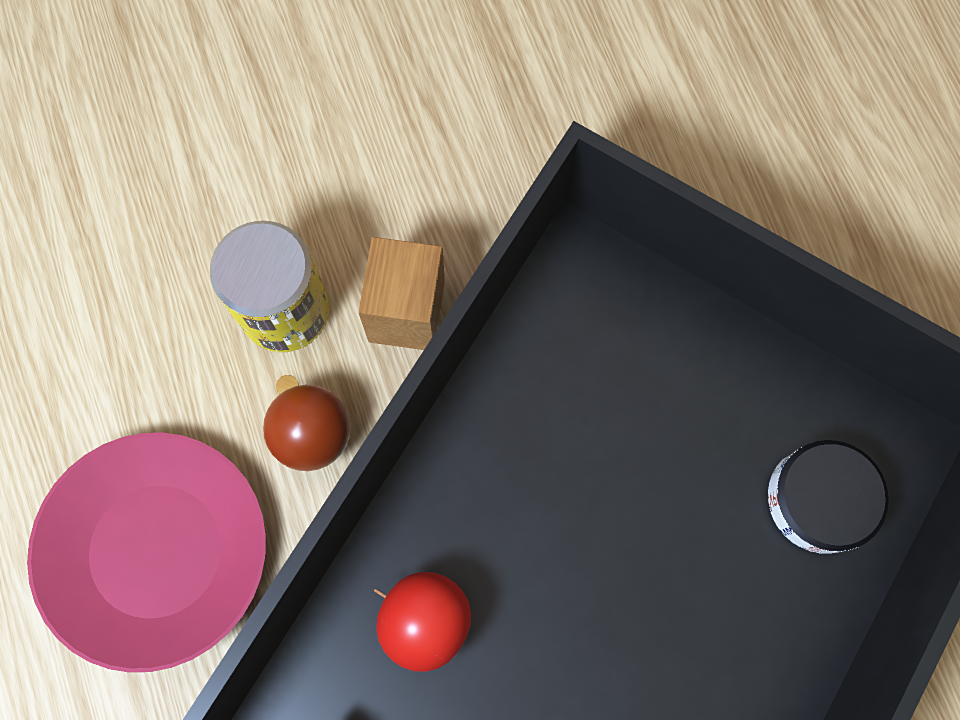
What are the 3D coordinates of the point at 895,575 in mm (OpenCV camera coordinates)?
(324, 168, 812)

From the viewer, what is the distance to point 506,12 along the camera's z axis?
93.3 cm

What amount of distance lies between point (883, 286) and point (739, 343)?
0.14 m

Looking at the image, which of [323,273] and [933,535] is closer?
[933,535]

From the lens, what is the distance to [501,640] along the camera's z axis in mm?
796

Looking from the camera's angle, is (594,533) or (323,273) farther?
(323,273)

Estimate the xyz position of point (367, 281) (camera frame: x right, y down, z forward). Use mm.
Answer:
(-84, -59, 779)

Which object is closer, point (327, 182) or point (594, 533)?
point (594, 533)

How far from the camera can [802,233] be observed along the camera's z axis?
88.4cm

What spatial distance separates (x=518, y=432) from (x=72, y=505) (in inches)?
13.84

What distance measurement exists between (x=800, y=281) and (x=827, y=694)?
31.3 centimetres

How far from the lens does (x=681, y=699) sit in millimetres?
787

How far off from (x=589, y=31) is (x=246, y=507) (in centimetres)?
50.8

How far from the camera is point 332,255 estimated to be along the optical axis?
2.867 feet

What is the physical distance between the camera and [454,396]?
84.2cm

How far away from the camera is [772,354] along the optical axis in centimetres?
85.5

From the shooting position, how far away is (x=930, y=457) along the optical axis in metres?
0.83
